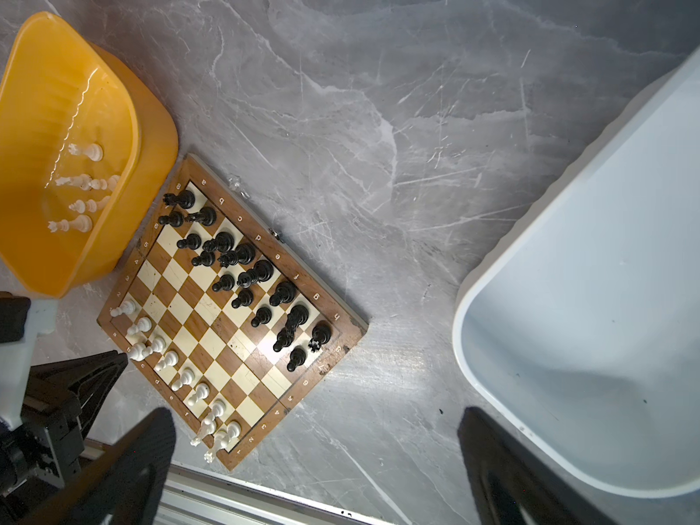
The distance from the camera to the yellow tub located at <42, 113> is 0.28 m.
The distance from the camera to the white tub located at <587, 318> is 0.25 m.
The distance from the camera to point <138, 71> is 0.28 m.
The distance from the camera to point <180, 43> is 0.27 m.
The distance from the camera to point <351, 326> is 0.27 m.
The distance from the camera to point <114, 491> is 0.06 m.
